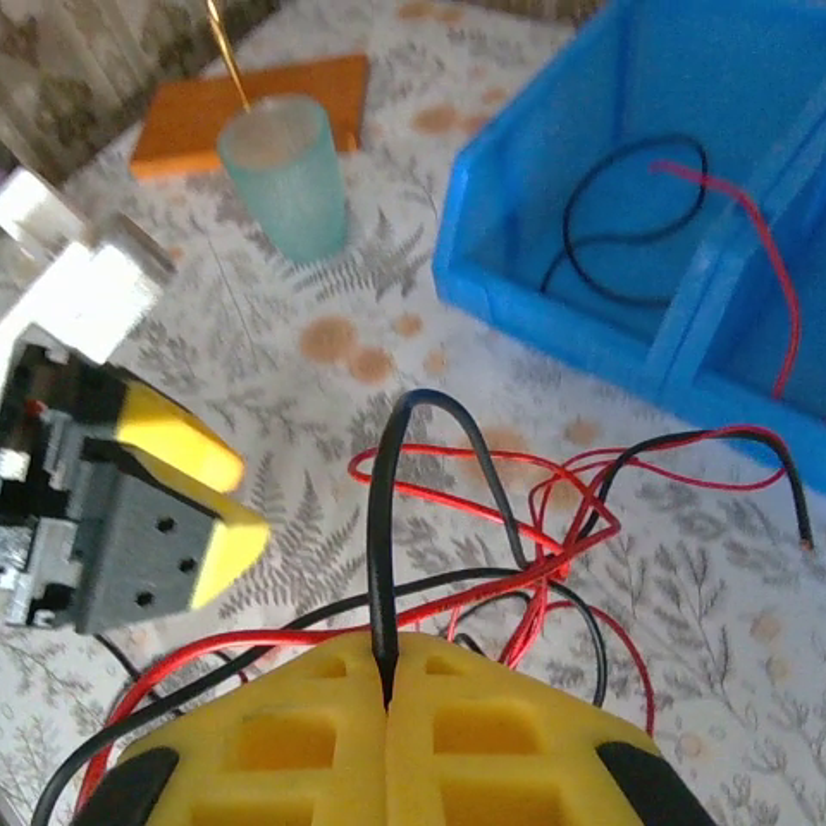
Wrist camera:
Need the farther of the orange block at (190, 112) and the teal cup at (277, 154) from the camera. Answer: orange block
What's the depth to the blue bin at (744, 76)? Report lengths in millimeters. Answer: 426
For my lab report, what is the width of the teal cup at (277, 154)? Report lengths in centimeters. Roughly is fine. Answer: 7
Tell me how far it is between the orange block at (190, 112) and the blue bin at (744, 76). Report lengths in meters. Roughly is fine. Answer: 0.46
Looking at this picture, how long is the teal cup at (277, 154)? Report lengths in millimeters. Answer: 114
